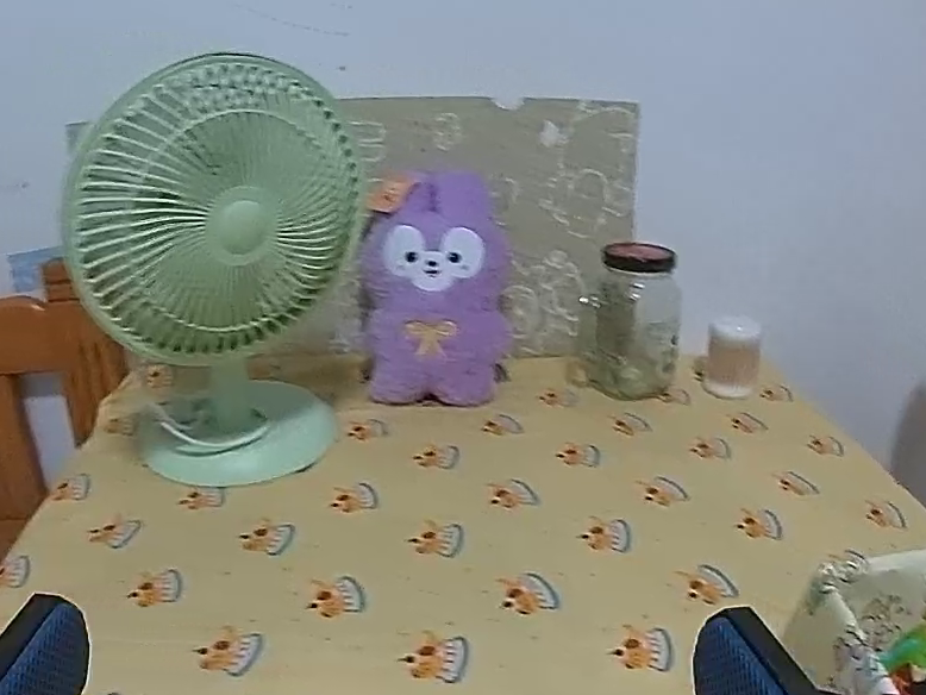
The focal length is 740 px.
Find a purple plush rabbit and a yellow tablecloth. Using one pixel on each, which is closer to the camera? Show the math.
Purple plush rabbit: at (436, 306), depth ≈ 66.2 cm
Yellow tablecloth: at (380, 574), depth ≈ 46.1 cm
Compare the depths: 46.1 < 66.2
Closer to the camera: yellow tablecloth
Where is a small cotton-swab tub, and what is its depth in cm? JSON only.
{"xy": [733, 356], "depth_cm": 66.9}
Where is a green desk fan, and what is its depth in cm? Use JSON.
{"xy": [219, 264], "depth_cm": 46.0}
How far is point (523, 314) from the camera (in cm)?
77.7
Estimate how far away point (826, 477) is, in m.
0.53
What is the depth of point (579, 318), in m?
0.78
